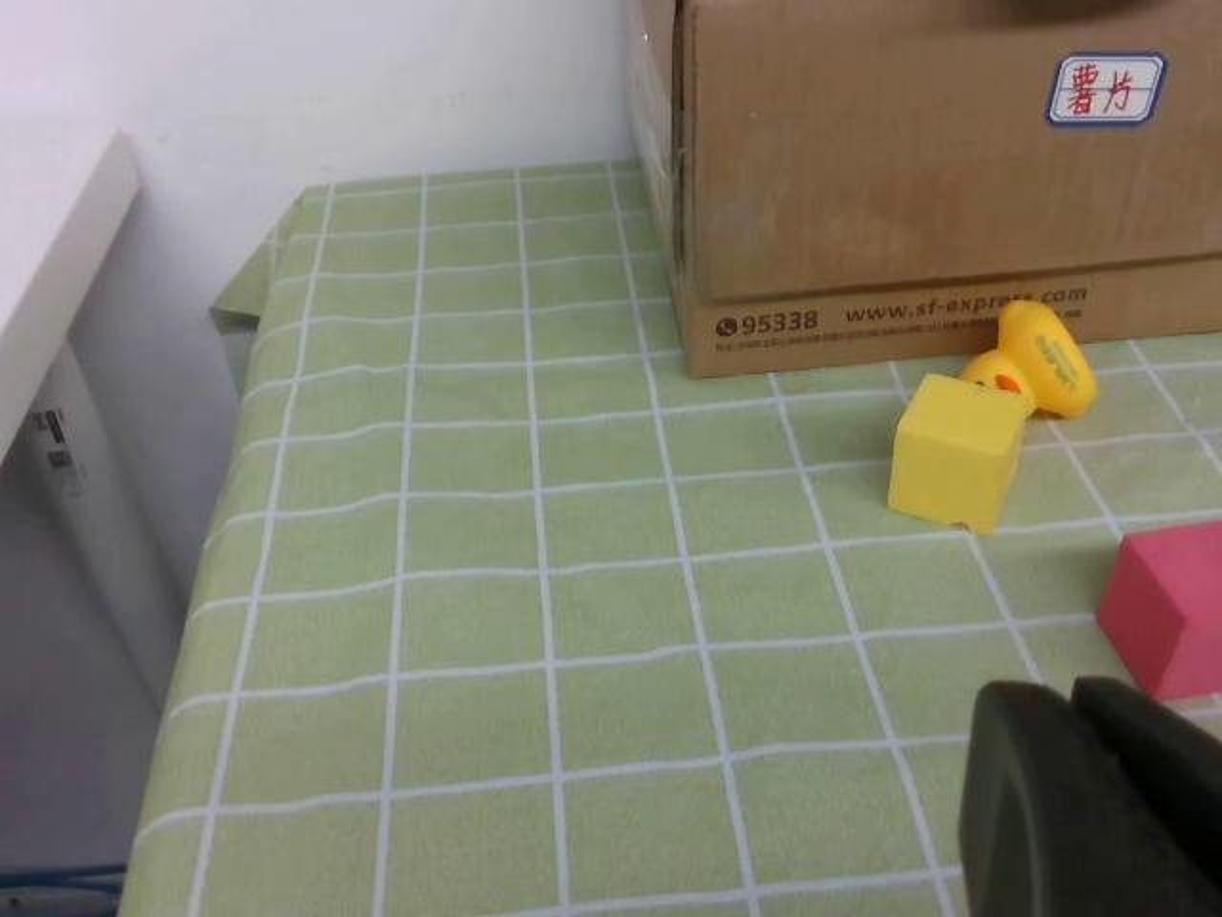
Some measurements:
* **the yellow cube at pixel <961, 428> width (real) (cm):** 4
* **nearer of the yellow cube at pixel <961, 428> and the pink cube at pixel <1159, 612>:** pink cube
